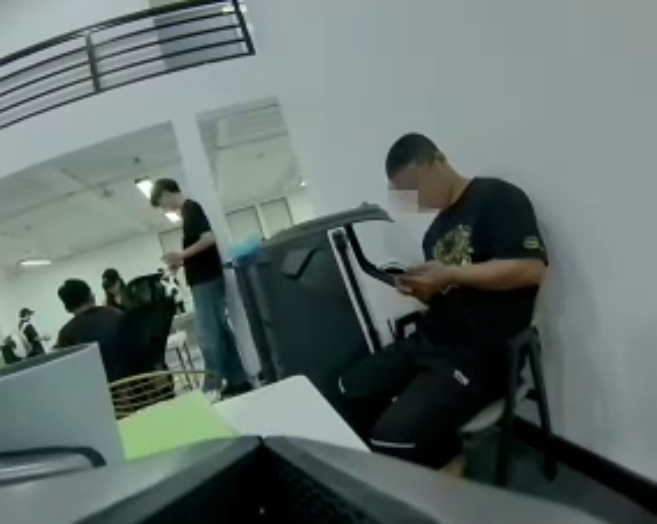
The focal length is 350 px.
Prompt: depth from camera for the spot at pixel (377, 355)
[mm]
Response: Close to 1177 millimeters.

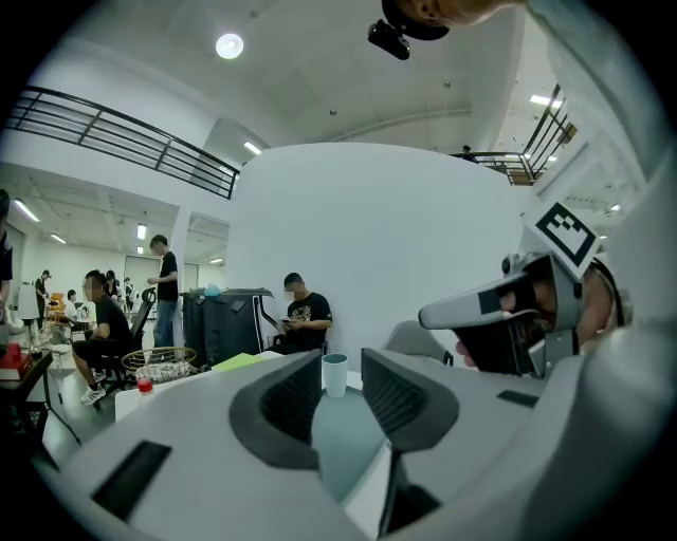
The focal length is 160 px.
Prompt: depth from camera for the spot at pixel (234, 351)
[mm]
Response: Close to 1153 millimeters.

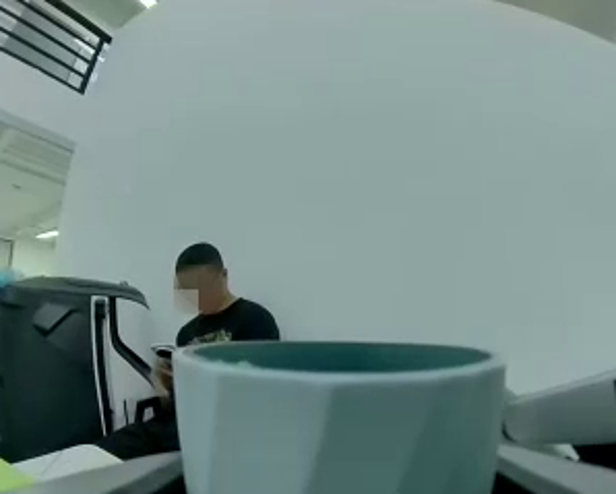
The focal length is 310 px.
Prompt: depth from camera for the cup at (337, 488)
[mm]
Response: Close to 60 millimeters.

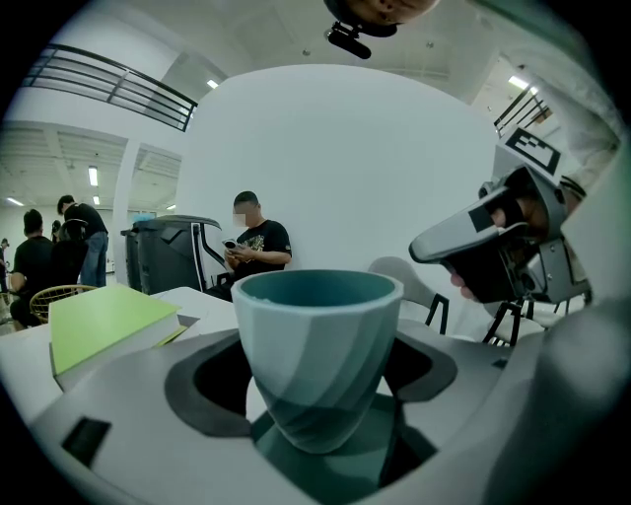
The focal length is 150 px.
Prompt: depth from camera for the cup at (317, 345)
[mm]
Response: Close to 59 millimeters.

